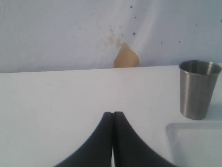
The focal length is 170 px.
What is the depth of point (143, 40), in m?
0.727
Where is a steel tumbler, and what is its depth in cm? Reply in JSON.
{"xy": [198, 89], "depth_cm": 37.5}
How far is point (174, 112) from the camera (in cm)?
44.5
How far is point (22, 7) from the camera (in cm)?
68.4
